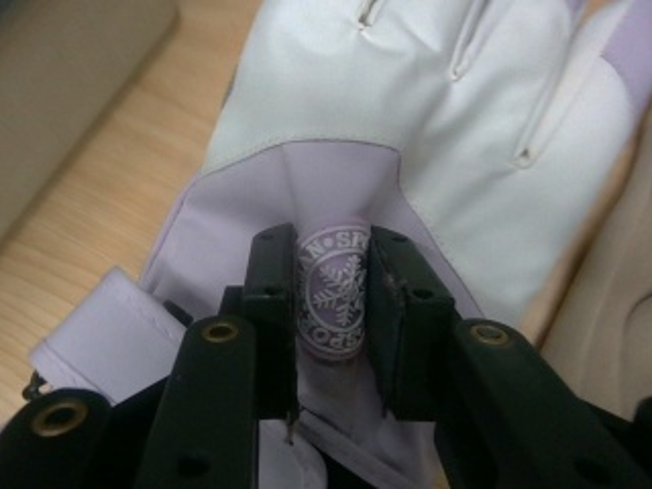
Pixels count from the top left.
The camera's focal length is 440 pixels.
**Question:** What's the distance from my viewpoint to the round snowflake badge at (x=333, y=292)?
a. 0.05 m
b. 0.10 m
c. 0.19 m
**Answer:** b.

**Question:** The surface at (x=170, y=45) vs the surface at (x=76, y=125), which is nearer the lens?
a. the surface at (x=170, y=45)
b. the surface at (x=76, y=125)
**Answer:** b.

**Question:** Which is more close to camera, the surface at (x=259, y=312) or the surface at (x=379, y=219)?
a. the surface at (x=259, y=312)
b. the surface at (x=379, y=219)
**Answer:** a.

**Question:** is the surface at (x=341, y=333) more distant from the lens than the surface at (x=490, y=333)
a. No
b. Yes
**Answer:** b.

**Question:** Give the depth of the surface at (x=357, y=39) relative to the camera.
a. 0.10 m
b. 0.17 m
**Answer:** a.

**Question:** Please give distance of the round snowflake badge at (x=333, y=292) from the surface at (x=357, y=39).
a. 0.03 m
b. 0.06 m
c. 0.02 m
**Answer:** b.

